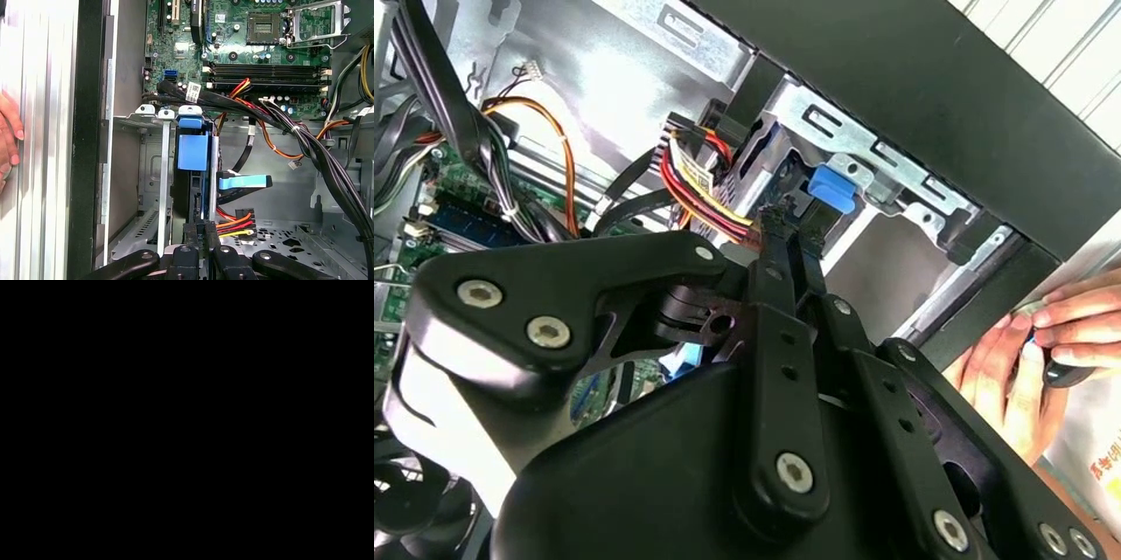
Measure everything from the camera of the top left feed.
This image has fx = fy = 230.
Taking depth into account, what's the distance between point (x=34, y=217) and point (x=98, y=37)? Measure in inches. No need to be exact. 13
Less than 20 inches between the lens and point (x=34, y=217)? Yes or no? yes
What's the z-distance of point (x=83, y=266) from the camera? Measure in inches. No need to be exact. 6
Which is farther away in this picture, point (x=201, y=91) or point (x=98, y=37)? point (x=201, y=91)
